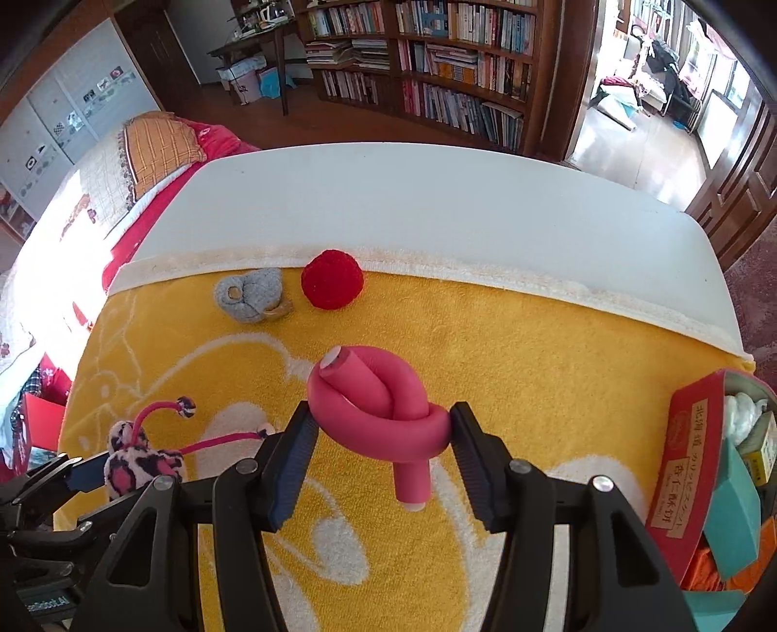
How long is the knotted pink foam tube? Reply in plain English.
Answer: Around 2.2 inches long.
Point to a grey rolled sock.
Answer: 250,294
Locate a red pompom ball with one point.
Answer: 331,280
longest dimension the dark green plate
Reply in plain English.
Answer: I don't see a dark green plate.
